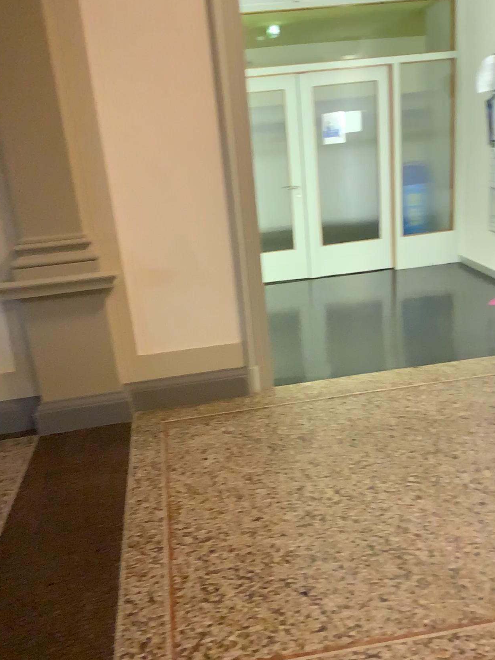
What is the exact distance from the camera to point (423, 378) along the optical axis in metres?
3.95

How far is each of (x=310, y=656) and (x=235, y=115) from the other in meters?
2.73

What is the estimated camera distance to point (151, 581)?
2.33 m

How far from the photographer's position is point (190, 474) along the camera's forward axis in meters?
3.09

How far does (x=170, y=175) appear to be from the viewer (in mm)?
3602

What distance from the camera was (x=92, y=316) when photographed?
3.67 m

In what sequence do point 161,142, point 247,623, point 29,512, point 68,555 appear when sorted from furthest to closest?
1. point 161,142
2. point 29,512
3. point 68,555
4. point 247,623

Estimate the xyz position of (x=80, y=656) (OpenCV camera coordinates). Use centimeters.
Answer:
(-53, 104, 201)

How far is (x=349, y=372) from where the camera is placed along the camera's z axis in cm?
424

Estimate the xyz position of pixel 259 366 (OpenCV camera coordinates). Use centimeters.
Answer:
(8, 23, 399)

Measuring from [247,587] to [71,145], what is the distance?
8.11ft

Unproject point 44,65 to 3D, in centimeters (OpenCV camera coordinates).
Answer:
(-106, -138, 333)

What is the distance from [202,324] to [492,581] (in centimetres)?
223

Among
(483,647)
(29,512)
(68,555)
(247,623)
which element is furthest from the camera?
(29,512)

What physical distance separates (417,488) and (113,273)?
2071 millimetres

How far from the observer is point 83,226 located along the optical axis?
11.8 ft

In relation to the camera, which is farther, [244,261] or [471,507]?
[244,261]

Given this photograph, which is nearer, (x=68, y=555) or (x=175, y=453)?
(x=68, y=555)

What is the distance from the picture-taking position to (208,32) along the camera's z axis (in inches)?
134

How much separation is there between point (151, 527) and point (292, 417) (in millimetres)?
1199

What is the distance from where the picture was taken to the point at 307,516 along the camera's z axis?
2657 millimetres

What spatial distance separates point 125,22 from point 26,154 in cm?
86

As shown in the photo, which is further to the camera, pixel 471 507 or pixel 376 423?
pixel 376 423
